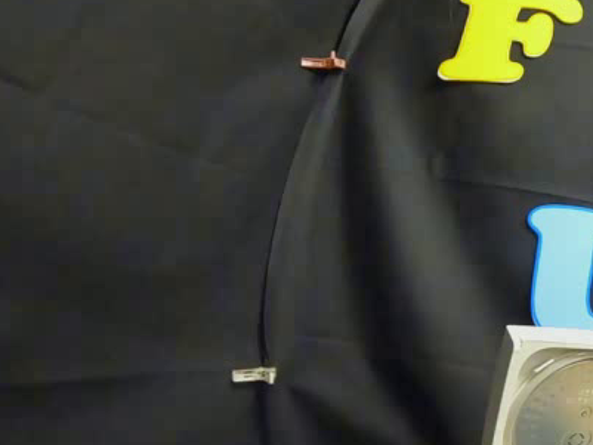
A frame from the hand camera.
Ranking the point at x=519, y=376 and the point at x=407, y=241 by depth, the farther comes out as the point at x=407, y=241.
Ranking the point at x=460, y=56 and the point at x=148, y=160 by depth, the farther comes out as the point at x=460, y=56.
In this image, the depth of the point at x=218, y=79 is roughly 858 millimetres.
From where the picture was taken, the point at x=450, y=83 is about 960 millimetres away.
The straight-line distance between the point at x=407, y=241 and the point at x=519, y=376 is 502 millimetres.
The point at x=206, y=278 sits 873 millimetres from the camera.
